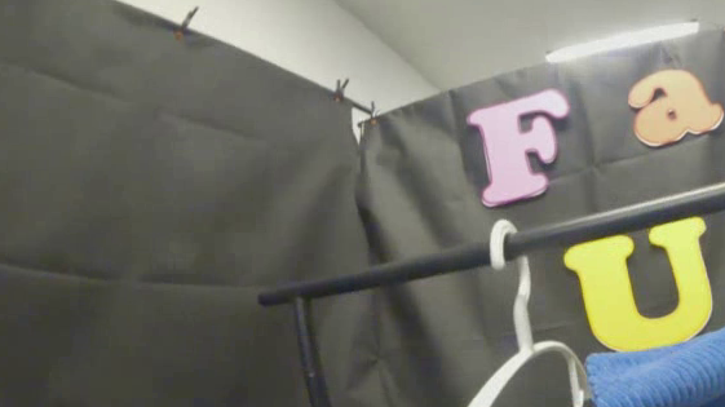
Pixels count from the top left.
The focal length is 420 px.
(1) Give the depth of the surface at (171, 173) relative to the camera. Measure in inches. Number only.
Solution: 32.1
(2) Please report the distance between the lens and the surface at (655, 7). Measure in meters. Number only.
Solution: 1.884
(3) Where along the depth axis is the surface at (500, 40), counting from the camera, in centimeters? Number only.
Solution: 261.8
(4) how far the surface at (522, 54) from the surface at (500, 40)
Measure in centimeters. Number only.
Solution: 24.6
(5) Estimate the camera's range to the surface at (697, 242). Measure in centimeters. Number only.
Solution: 63.9
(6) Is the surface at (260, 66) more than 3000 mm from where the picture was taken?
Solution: nope
